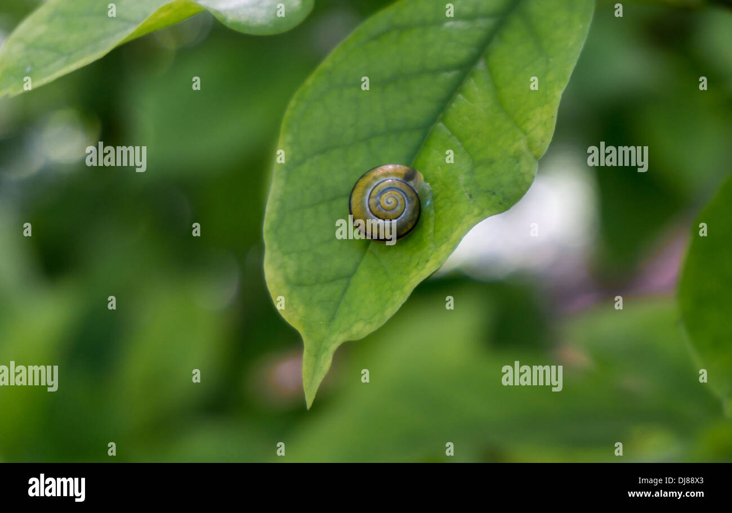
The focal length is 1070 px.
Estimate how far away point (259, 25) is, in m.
0.274
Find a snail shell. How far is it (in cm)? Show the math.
Location: (388, 198)
Opposite edges: (348, 205), (419, 189)
Span in pixels = sqrt((419 - 348)^2 + (205 - 189)^2) = 73 px
True span ≈ 1.9 cm
Depth = focal length * true span / span in pixels = 1070 * 1.9 / 73 = 27.8 cm
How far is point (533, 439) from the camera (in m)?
0.403
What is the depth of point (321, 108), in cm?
28.0
